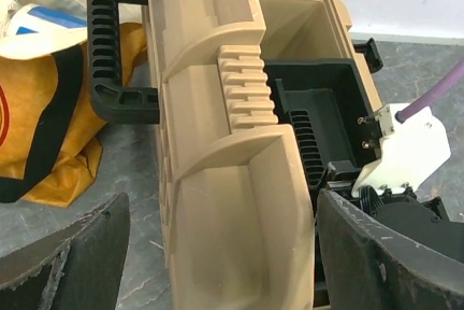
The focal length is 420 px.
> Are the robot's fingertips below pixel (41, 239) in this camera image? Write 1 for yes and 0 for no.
0
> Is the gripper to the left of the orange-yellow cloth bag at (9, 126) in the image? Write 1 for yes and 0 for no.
0
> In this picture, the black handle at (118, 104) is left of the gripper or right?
left
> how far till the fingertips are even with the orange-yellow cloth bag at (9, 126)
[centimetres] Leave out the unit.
23.3
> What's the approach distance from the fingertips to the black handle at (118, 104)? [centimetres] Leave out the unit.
12.9
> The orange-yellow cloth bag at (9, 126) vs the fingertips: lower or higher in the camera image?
higher
